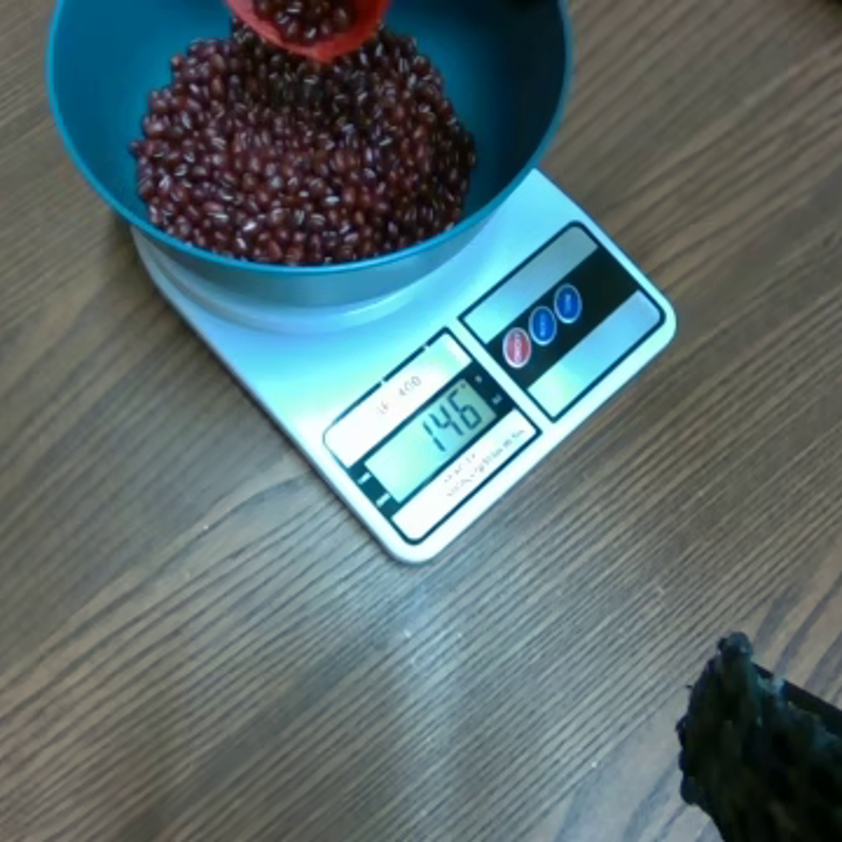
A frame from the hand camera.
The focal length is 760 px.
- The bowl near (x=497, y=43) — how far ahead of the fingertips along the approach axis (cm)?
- Around 24.4 centimeters.
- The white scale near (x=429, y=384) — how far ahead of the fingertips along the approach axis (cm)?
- Around 20.0 centimeters.
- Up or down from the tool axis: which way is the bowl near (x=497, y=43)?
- Up.
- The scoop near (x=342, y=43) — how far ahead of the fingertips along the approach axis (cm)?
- Around 20.2 centimeters.
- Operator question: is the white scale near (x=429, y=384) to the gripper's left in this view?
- No.
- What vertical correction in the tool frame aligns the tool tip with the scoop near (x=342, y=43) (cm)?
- 7.5 centimeters up.
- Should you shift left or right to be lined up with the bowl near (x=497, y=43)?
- Right.
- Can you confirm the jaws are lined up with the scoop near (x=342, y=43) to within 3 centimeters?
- No.
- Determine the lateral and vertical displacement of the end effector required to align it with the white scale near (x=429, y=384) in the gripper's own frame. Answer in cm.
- 3.4 centimeters right, then 4.3 centimeters down.
